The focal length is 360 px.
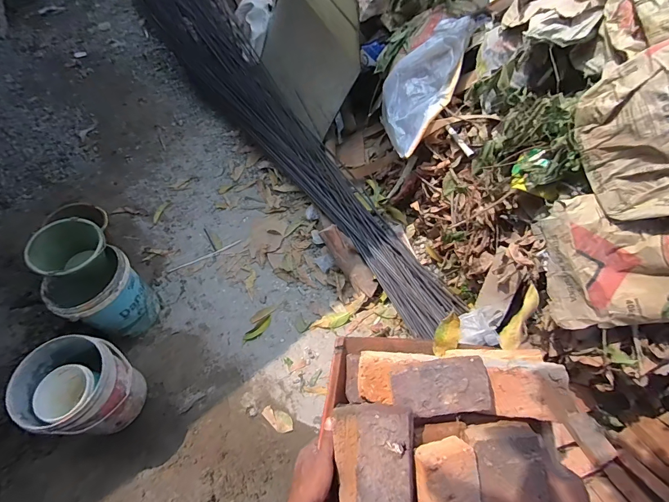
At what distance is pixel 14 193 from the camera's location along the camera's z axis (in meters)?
2.18

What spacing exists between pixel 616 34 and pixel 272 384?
168.3cm

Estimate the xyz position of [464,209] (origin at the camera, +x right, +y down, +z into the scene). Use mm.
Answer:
(540, -172, 1485)

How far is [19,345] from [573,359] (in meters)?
2.19

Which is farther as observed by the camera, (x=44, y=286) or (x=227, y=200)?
(x=227, y=200)

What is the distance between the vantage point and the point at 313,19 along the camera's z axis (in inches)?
84.48

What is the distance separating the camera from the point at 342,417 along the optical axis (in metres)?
0.57

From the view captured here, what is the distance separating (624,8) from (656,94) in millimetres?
354

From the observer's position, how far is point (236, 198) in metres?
2.08

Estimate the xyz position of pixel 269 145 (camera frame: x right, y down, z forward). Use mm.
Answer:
(-385, -622, 2105)

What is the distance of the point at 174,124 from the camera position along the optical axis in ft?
8.47

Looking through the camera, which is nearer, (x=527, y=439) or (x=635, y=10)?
(x=527, y=439)

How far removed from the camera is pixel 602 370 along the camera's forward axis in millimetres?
1118

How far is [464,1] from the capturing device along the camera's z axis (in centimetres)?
164.1

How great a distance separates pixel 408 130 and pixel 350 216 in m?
0.46

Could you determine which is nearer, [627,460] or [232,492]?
[627,460]

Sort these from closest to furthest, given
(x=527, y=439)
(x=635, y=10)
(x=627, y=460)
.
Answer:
1. (x=527, y=439)
2. (x=635, y=10)
3. (x=627, y=460)

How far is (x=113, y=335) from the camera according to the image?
5.117 feet

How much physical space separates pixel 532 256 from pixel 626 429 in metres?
0.73

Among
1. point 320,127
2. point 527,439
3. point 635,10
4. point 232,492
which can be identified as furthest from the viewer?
point 320,127

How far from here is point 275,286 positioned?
1765 mm

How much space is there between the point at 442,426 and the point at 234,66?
8.739 ft

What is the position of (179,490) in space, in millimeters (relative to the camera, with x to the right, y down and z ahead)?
(-618, 952, 1421)
